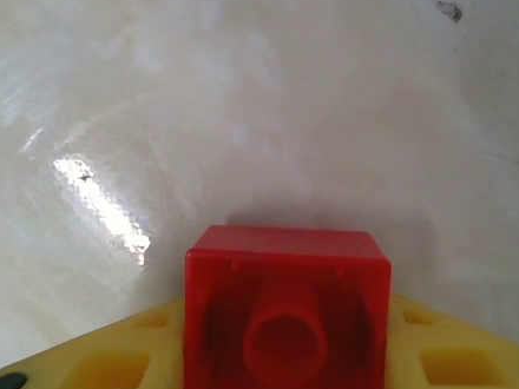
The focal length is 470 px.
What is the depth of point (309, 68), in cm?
9.3
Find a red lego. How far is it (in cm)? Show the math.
Pixel: (284, 331)
Edges: (185, 325), (385, 330)
Apparent size = √((385 − 185)² + (330 − 325)²) = 200 px
Physical size ≈ 3.2 cm
Depth = focal length × physical size ÷ apparent size = 470 × 3.2 ÷ 200 = 7.5 cm
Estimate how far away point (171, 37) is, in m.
0.09
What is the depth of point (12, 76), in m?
0.09
